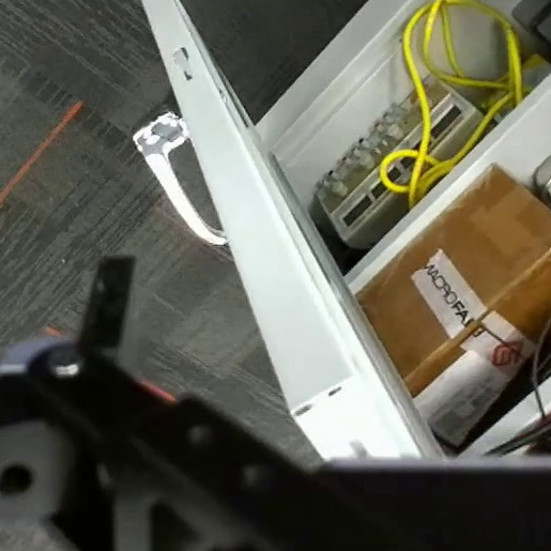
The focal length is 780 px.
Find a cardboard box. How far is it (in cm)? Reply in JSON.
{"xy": [461, 300], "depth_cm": 91.9}
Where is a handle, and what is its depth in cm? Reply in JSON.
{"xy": [162, 137], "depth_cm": 50.5}
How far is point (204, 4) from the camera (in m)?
1.23
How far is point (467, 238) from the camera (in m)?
0.97
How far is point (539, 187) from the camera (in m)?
1.02
